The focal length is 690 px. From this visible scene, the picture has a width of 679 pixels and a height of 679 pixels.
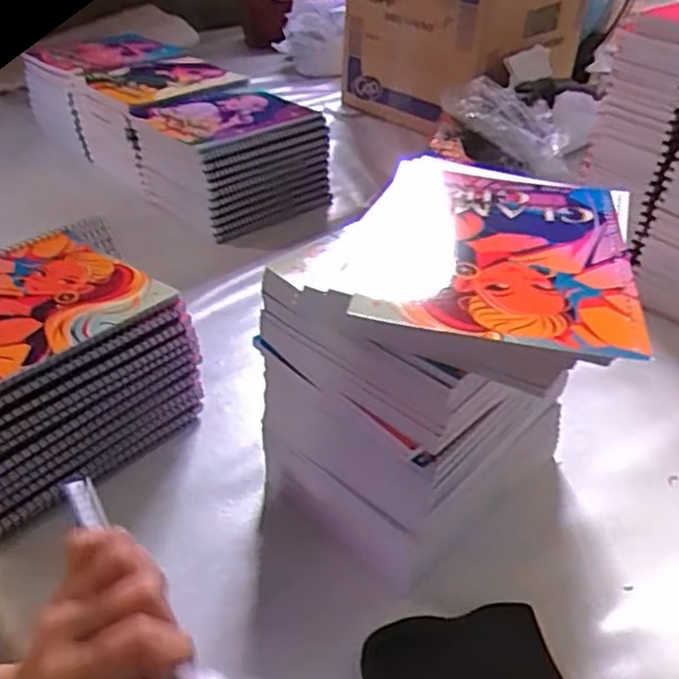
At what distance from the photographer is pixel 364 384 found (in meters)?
0.410

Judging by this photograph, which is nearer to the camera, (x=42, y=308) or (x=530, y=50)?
(x=42, y=308)

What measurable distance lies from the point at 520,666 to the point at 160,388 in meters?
0.324

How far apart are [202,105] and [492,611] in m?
0.667

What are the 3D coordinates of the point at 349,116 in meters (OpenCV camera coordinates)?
(0.016, -0.372, 1.154)

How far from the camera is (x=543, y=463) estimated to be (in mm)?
563

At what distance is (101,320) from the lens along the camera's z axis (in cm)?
49.3

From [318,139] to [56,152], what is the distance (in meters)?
0.430

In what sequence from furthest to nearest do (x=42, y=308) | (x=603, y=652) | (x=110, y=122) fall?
(x=110, y=122)
(x=42, y=308)
(x=603, y=652)

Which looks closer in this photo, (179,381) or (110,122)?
(179,381)

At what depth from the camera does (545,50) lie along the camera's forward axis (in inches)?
43.46

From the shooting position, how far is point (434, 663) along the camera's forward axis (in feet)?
1.357

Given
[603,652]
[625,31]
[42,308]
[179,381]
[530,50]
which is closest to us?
[603,652]

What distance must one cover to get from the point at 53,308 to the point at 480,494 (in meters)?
0.338

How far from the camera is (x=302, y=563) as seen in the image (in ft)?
1.649

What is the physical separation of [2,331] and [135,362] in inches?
3.56

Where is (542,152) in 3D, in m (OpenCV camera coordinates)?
(0.245, -0.225, 0.834)

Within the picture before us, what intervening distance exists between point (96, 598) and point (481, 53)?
0.911 m

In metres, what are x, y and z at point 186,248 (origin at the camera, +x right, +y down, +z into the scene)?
(-0.187, -0.112, 0.850)

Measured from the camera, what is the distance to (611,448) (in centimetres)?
59.8

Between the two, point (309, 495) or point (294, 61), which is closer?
point (309, 495)

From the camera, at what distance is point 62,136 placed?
3.273ft

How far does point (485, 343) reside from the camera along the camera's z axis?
338 millimetres
